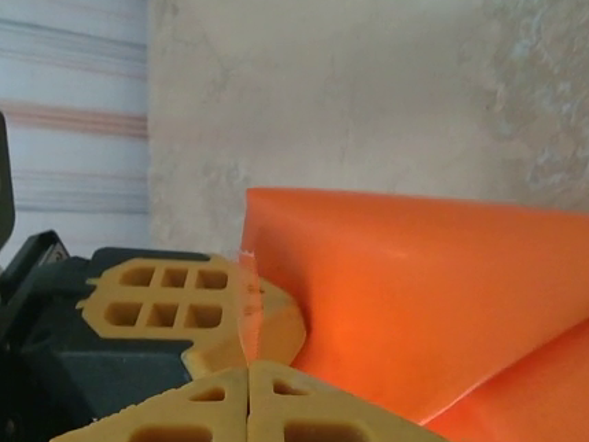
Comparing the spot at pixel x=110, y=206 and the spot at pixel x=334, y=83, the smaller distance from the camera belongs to the spot at pixel x=334, y=83.
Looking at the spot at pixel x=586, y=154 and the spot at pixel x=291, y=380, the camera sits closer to the spot at pixel x=291, y=380.
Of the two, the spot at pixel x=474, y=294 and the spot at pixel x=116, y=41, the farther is the spot at pixel x=116, y=41.
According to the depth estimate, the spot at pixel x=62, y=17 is 67.0cm from the camera.
